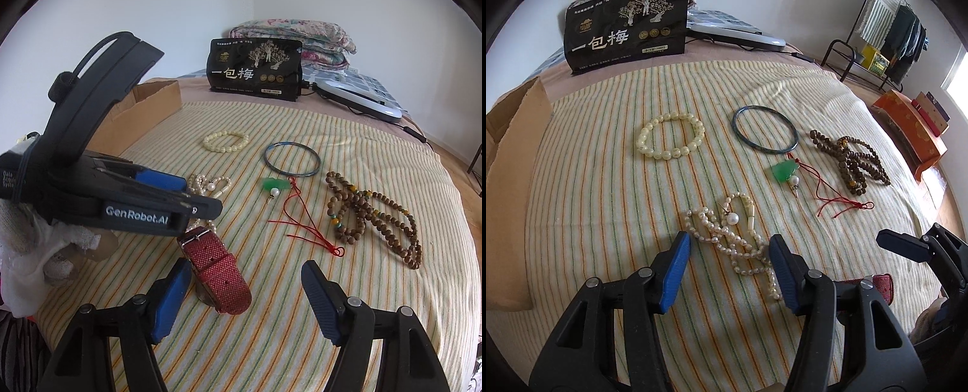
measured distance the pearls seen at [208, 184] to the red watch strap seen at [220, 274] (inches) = 5
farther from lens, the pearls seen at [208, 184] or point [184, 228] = pearls seen at [208, 184]
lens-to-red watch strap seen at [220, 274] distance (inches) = 4
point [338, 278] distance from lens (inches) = 5
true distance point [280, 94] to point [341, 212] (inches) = 13
